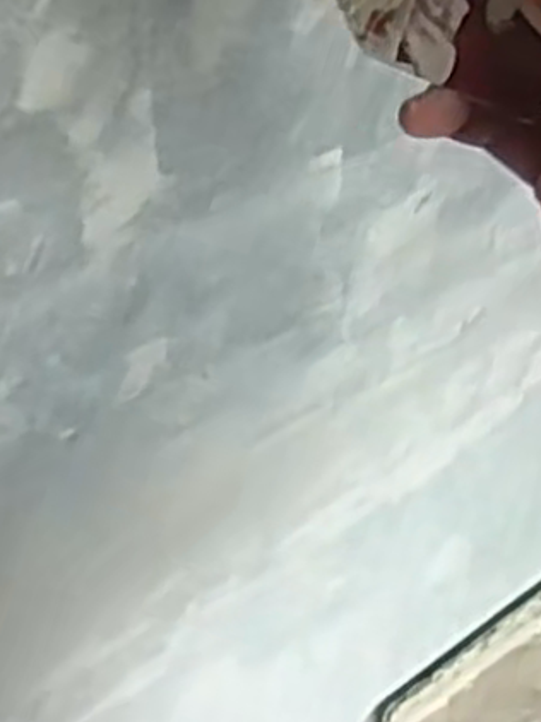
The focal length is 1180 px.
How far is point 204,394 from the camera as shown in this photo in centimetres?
56.2

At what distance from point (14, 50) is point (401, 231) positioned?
10.22 inches

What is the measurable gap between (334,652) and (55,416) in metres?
0.469

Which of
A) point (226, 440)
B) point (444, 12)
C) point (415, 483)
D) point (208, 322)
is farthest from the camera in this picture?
point (415, 483)

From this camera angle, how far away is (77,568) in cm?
58.2

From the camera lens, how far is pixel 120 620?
2.096ft

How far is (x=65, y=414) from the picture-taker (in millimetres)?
503

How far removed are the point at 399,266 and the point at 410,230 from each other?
0.074ft

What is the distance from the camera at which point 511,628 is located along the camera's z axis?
1106 millimetres

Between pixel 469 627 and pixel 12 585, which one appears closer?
pixel 12 585

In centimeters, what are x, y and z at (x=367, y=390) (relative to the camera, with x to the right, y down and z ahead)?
(5.4, 1.7, 66.0)

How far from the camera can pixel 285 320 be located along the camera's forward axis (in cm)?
56.7

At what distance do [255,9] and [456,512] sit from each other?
50.7 cm

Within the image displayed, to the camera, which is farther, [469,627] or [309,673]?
[469,627]

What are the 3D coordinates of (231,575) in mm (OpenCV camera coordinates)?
(-23, 127, 696)

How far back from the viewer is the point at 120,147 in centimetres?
43.1

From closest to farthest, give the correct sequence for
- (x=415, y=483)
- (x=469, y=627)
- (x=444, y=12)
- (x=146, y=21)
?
(x=444, y=12) → (x=146, y=21) → (x=415, y=483) → (x=469, y=627)

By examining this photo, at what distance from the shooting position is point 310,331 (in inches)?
23.12

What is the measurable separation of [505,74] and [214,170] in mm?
216

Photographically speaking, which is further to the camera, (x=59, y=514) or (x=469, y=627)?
(x=469, y=627)

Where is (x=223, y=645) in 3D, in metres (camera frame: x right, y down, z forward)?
(-0.030, 0.183, 0.758)

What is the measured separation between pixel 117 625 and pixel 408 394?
0.211m

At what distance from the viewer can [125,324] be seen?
1.625ft
